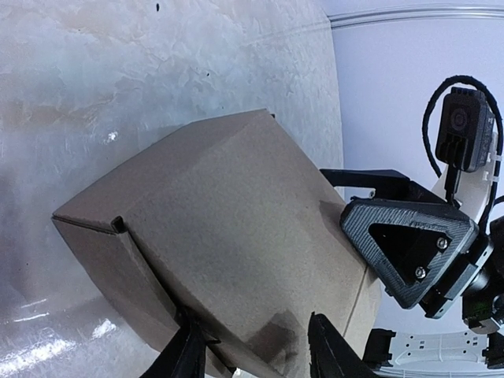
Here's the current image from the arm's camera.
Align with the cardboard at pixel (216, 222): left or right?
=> Going by the photo, left.
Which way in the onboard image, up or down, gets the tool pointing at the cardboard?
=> Up from the camera's view.
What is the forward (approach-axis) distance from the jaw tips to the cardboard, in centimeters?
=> 2 cm more.
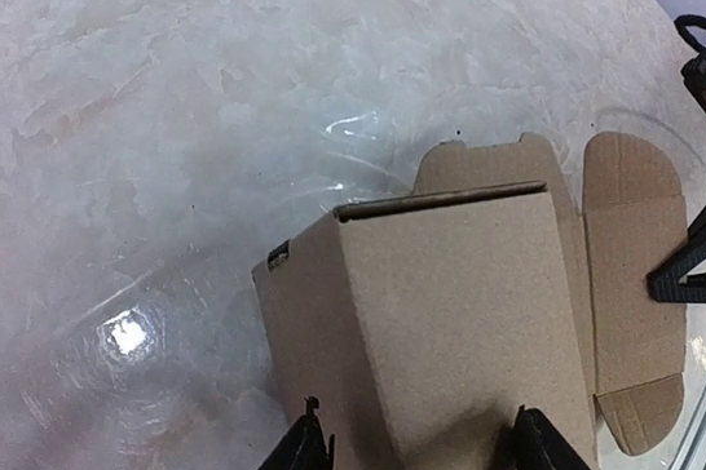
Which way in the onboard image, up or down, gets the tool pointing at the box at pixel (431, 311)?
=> Up from the camera's view.
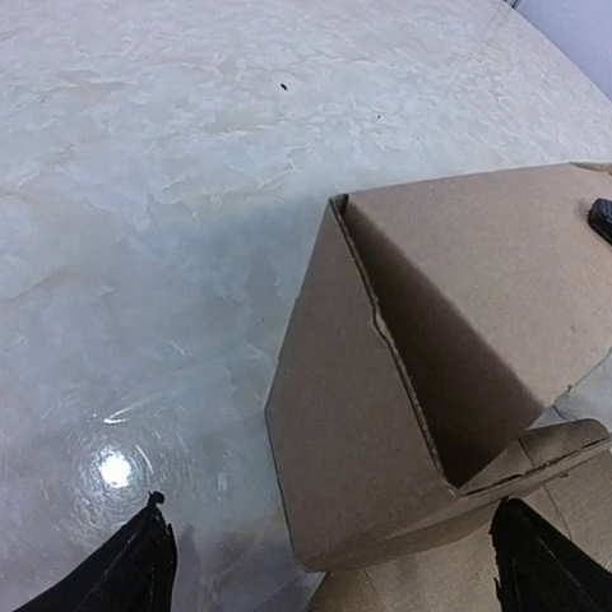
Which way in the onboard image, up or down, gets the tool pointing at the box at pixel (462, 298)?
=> Up from the camera's view.
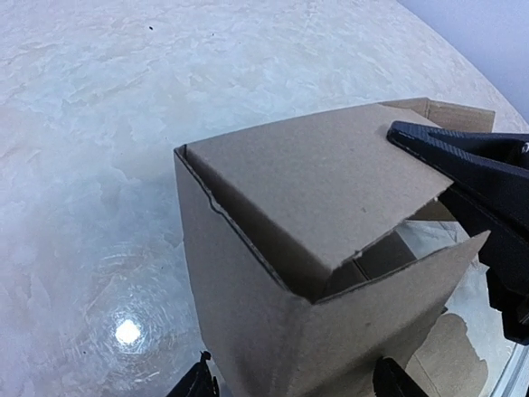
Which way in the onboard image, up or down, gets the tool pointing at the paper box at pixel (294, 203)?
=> Up from the camera's view.
